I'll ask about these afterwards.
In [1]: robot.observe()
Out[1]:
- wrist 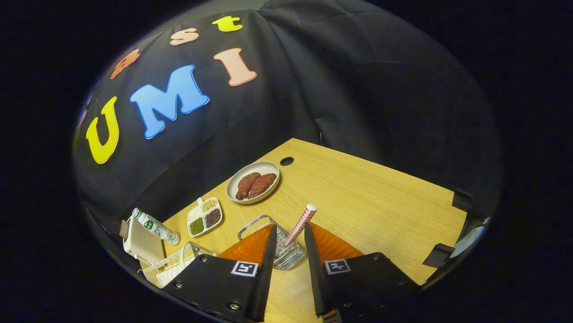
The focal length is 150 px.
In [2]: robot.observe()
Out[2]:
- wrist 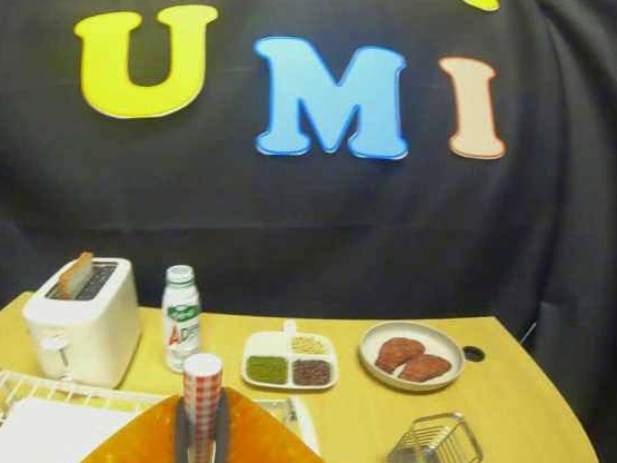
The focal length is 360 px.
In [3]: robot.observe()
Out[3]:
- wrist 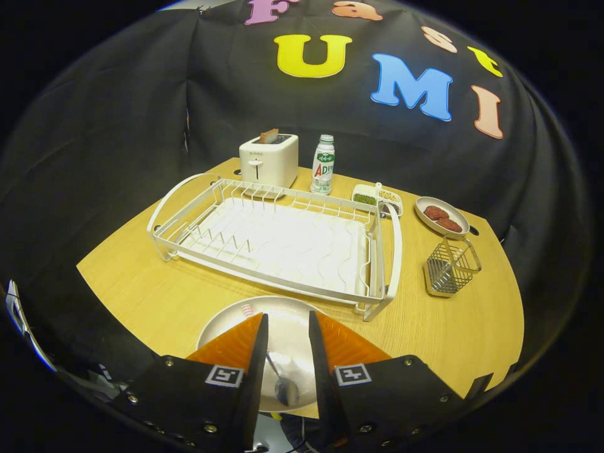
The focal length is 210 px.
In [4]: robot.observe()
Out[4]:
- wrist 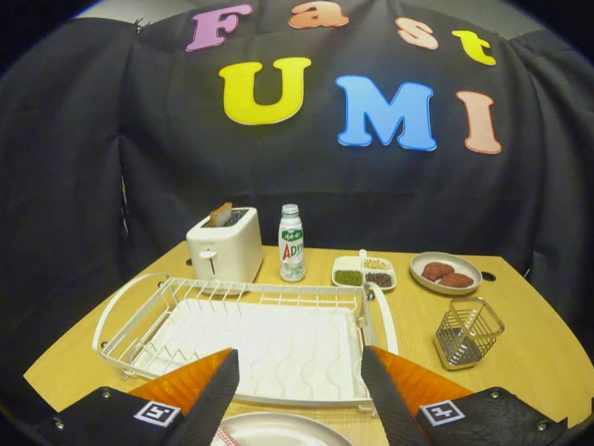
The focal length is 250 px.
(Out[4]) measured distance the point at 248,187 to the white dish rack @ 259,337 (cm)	58.5
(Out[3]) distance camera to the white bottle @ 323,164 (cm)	51.6
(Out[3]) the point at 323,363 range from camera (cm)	7.5
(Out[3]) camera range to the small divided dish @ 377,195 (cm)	59.4
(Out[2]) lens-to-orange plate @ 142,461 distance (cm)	7.6
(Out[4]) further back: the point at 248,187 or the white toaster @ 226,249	point at 248,187
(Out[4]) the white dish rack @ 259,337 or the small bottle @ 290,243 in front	white dish rack
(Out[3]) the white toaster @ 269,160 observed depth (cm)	46.0
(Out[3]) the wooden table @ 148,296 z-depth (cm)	25.2
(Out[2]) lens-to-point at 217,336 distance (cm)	61.4
